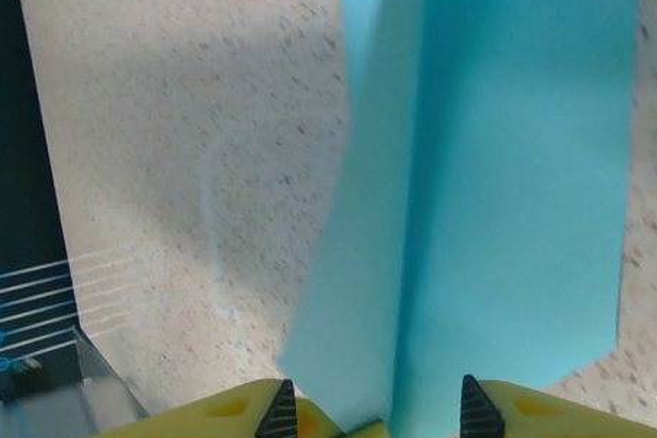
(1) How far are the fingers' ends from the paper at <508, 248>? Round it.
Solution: The paper at <508, 248> is 8cm away.
